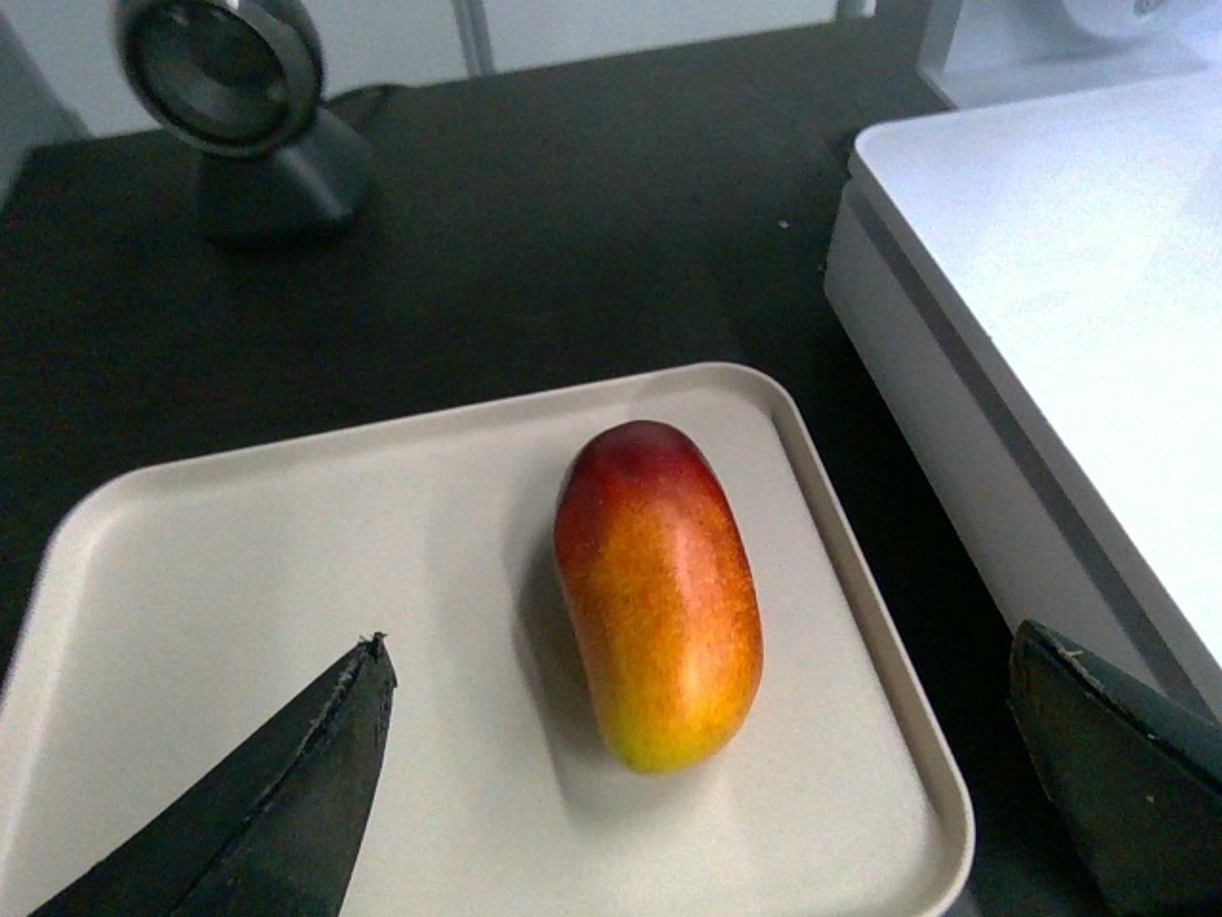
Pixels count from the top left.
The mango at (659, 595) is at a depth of 21.8 cm.
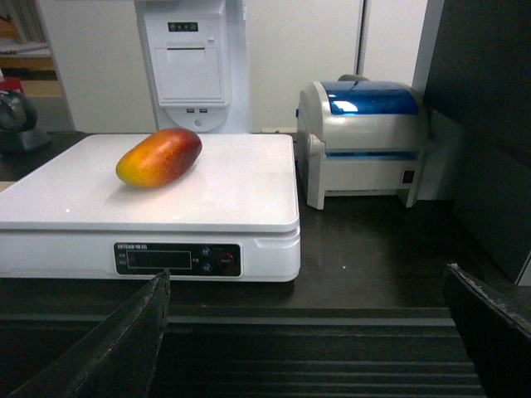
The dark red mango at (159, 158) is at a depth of 37.7 cm.
